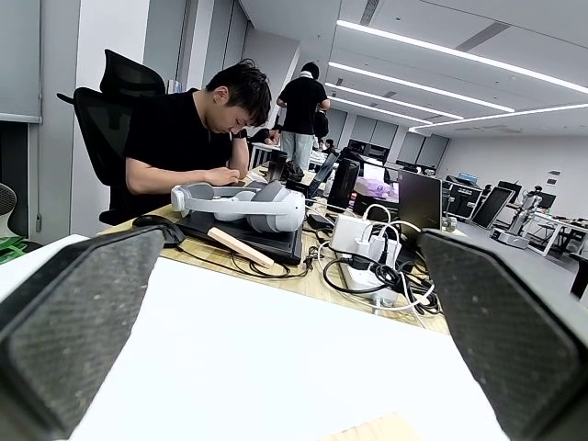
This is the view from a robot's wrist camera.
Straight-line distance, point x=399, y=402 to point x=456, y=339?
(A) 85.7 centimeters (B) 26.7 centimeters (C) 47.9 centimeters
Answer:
B
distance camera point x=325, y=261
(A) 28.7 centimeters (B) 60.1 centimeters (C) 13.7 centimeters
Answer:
B
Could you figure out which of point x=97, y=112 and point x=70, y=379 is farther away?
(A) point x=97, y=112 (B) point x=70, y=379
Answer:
A
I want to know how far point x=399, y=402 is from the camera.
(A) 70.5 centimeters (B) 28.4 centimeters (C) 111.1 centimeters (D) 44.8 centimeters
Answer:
B
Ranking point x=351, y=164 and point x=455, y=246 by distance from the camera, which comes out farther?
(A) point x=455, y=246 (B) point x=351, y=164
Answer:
B
